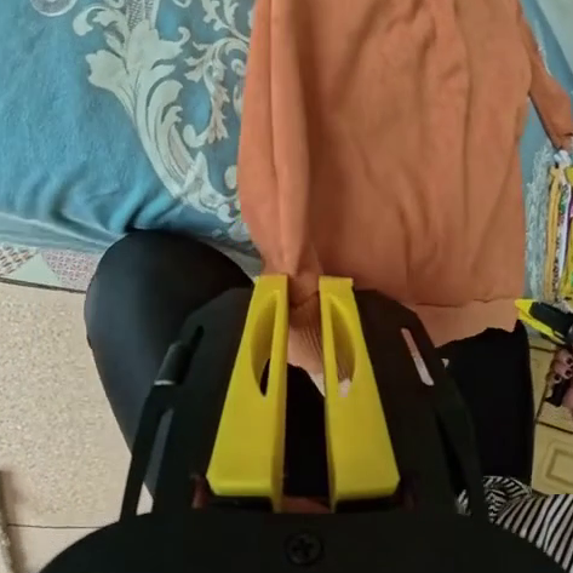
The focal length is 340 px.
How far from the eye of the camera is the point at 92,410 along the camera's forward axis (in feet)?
2.702

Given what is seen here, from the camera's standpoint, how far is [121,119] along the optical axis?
216mm

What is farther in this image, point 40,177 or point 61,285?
point 61,285

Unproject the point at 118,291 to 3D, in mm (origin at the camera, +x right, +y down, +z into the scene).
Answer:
(-128, 3, 242)

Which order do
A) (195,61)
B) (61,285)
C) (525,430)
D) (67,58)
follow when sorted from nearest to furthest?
(67,58)
(195,61)
(525,430)
(61,285)

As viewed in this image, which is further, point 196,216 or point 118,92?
point 196,216

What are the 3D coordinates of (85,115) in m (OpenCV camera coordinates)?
(-0.144, -0.121, 0.201)

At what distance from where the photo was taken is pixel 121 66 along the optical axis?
21.1cm

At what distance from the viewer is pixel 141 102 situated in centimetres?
22.2

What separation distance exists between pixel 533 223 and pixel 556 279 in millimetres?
206

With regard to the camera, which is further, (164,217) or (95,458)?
(95,458)

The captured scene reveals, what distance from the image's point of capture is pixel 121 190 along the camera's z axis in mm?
234

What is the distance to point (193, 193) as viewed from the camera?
0.838 feet

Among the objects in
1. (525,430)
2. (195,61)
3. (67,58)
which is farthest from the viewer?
(525,430)

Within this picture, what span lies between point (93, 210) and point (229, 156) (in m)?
0.117

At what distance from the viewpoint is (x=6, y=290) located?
2.158ft

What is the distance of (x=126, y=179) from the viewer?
9.04 inches

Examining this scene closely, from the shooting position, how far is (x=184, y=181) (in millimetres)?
247

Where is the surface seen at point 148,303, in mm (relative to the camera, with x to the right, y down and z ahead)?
(-99, 12, 233)

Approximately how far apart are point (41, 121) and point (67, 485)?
104.1 centimetres

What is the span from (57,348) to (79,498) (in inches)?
19.36

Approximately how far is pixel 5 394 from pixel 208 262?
0.827 m

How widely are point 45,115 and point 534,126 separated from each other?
1.022 metres
